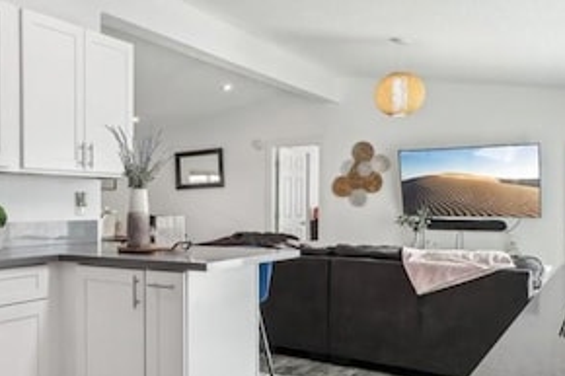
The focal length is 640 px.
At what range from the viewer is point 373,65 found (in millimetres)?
7001

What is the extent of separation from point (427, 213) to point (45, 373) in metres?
5.44

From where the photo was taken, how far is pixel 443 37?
5.46m

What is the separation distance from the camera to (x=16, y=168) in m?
3.06

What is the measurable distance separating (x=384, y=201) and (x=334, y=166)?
0.75 m

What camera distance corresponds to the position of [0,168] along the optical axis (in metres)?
2.98

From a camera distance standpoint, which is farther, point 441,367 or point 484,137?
point 484,137

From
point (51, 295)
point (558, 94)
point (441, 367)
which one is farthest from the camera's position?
point (558, 94)

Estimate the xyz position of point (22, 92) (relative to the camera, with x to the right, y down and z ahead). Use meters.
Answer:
(-1.32, -0.49, 3.09)

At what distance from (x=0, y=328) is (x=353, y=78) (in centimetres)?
605

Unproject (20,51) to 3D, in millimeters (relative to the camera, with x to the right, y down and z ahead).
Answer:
(-1322, -690, 3081)

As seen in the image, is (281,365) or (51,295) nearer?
(51,295)

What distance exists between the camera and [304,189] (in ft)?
29.5

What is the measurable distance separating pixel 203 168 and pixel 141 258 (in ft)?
20.0

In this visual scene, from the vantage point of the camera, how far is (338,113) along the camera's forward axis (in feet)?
26.7

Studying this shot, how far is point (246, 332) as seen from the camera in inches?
124

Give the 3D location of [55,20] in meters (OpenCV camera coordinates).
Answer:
(-1.20, -0.89, 3.26)

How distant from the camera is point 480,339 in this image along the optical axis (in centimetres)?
411

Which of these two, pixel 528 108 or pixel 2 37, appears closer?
pixel 2 37

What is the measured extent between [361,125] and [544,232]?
2.31 m

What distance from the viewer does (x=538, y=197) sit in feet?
23.7

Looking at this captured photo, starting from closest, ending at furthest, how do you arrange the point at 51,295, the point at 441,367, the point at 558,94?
the point at 51,295 < the point at 441,367 < the point at 558,94

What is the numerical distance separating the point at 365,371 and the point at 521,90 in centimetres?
423
